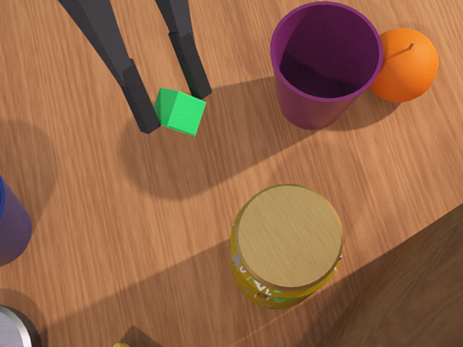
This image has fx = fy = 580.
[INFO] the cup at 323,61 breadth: 9.6 cm
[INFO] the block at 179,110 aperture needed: 2.6 cm
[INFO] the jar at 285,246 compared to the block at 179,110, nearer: The block
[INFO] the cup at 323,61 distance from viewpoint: 52.2 cm
